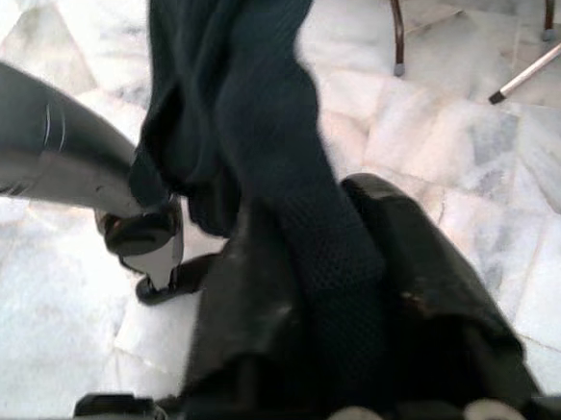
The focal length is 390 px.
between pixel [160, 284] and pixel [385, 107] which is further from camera pixel [385, 107]
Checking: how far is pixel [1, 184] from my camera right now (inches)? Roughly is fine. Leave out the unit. 11
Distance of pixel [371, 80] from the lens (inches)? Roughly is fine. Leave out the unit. 38
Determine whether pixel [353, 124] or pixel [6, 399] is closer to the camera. pixel [6, 399]
